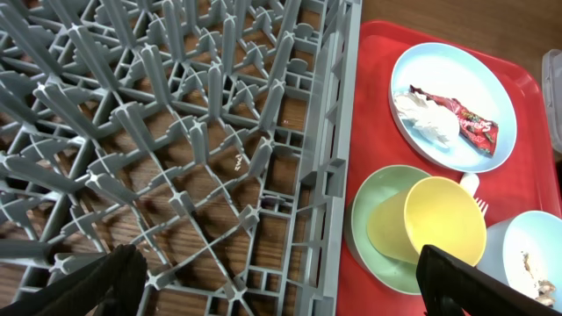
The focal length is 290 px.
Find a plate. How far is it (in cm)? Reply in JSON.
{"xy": [435, 67], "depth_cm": 39.3}
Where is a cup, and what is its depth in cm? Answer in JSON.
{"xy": [430, 215], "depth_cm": 27.2}
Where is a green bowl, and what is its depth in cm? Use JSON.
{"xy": [395, 178], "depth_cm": 30.1}
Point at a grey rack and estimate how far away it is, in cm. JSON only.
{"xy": [54, 39], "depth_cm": 27.9}
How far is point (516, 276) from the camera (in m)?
0.308
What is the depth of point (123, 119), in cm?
20.8
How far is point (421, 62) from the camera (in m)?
0.385
